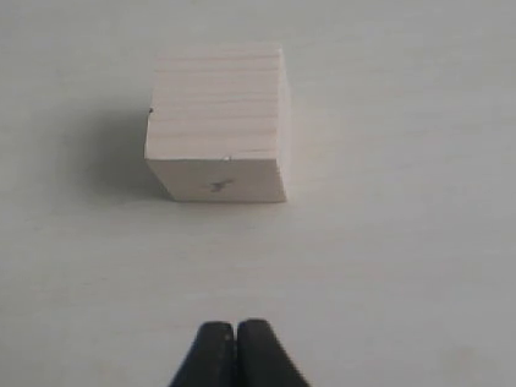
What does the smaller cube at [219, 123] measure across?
0.052 m

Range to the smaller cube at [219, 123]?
0.225 m

